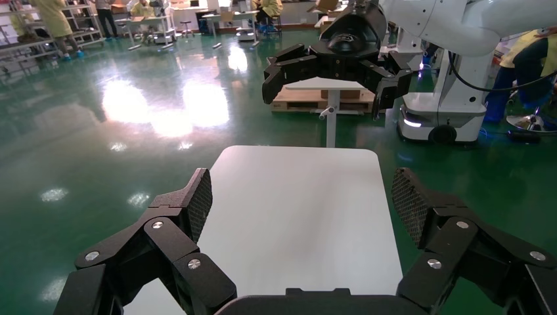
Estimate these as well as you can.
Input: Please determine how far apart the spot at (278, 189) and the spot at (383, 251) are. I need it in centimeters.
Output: approx 34.3 centimeters
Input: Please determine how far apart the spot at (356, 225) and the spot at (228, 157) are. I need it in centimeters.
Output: approx 49.1 centimeters
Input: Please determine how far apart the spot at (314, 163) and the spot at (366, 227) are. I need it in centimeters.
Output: approx 31.7 centimeters
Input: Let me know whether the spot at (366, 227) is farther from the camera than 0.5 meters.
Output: yes
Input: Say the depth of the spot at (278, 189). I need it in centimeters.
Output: It's roughly 87.0 centimeters from the lens.
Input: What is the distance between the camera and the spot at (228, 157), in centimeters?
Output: About 100.6 centimeters.
